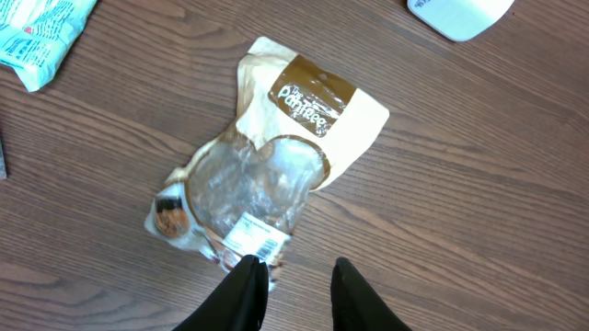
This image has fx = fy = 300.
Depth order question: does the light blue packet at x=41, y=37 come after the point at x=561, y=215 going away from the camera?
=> no
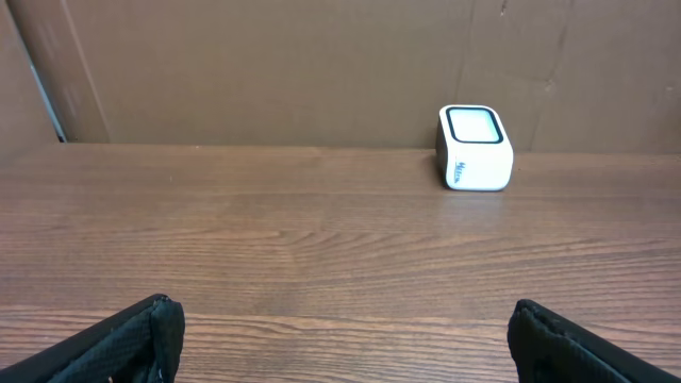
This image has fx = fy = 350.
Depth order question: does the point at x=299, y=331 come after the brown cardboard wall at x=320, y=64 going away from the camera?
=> no
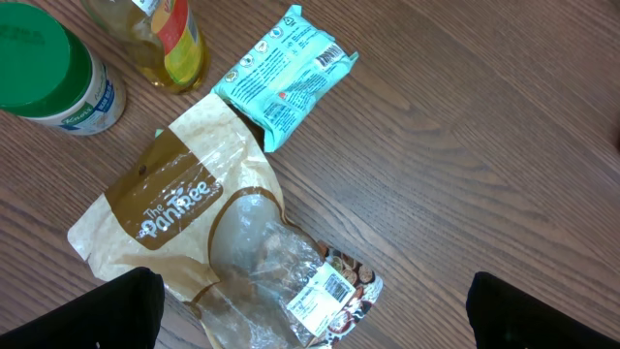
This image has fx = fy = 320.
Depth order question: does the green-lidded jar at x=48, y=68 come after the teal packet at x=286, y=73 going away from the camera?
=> no
